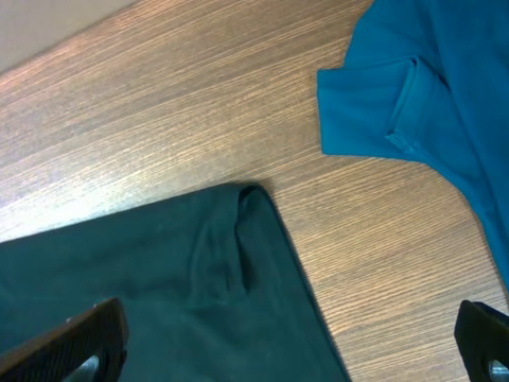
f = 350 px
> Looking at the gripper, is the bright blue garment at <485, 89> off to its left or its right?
right
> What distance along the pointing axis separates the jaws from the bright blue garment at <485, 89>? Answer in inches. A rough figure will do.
9
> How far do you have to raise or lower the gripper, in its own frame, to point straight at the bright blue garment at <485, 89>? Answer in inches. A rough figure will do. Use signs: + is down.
-1
